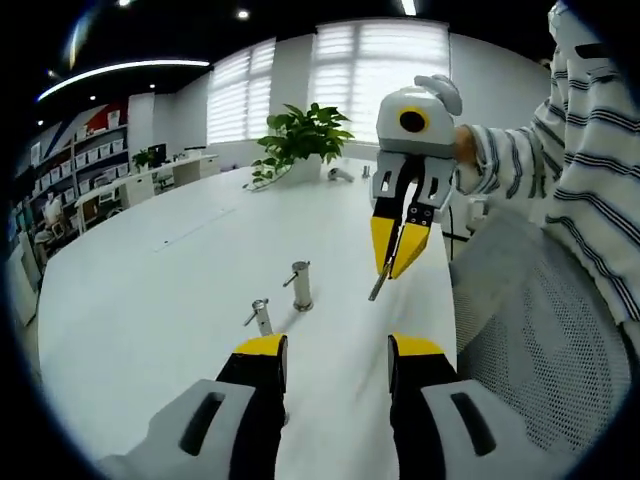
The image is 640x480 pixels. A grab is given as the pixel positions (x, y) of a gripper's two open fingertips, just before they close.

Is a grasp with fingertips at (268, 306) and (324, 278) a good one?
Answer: Yes

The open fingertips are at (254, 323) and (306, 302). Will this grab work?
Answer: No

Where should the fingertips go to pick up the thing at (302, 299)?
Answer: [[281, 288], [317, 289]]

